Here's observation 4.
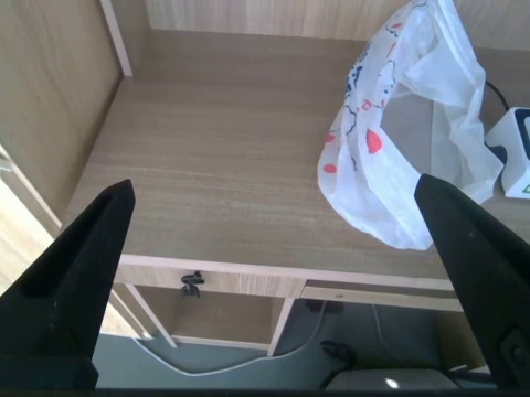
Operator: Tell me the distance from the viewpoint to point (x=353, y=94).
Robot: 486 mm.
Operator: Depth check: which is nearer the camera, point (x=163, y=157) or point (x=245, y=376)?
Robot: Point (x=163, y=157).
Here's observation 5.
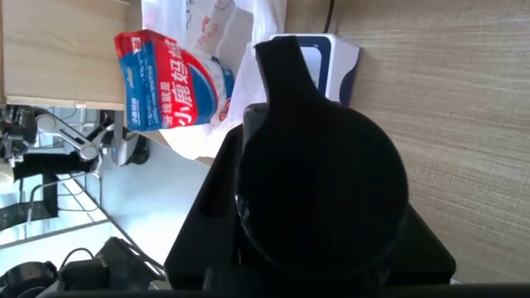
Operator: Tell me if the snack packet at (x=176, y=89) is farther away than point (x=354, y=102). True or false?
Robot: True.
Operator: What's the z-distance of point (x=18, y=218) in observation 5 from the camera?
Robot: 2540 mm.
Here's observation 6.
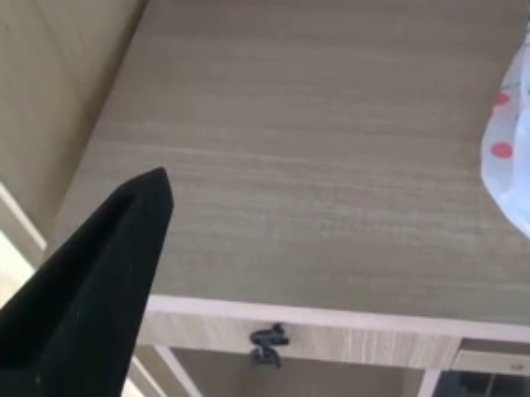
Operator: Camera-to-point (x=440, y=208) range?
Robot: 457 mm.
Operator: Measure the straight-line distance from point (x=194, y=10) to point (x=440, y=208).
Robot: 311 mm.
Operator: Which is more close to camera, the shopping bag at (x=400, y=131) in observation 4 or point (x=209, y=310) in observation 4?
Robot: The shopping bag at (x=400, y=131) in observation 4.
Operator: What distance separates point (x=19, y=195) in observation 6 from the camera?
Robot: 478 mm.
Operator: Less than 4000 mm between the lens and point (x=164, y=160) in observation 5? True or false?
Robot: True.
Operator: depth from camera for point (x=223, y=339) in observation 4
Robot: 931 mm.
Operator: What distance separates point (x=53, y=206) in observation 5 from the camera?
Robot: 2767 mm.
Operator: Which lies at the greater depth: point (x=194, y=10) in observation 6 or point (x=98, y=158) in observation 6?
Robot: Point (x=194, y=10) in observation 6.
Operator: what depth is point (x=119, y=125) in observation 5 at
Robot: 2029 mm.
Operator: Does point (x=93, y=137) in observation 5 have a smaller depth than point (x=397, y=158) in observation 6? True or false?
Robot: False.
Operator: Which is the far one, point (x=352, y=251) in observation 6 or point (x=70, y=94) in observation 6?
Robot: Point (x=70, y=94) in observation 6.
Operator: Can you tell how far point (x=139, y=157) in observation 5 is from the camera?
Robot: 2123 mm.
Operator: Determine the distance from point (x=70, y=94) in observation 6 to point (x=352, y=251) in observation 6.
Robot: 263 mm.
